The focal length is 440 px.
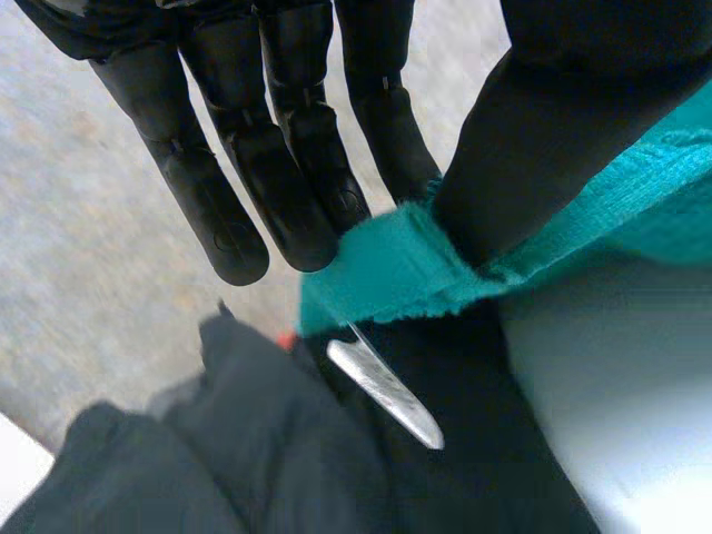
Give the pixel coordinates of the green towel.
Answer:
(389, 268)

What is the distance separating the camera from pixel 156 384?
2.027 ft

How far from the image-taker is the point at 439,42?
0.698 metres

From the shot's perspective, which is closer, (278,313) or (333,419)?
(333,419)

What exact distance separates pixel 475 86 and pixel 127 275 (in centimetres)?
61.4

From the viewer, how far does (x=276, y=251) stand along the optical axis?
65.1 centimetres

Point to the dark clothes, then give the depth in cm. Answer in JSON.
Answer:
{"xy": [279, 456], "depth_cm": 24.2}

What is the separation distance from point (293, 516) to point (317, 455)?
0.093 feet

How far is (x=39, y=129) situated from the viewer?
21.66 inches

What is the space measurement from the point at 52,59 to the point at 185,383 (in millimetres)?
443

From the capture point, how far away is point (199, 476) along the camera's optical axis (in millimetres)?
246

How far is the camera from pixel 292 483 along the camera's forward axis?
0.688 feet

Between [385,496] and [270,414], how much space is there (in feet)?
0.325

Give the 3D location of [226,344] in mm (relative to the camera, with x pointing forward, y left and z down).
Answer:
(407, 122, 69)

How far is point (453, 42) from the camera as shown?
2.313 ft

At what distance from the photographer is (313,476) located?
20.6cm

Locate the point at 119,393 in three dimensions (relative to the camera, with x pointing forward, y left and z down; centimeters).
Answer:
(60.5, 33.1, 17.1)

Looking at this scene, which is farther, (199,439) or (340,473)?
(199,439)

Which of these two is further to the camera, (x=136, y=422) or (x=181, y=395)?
(x=181, y=395)
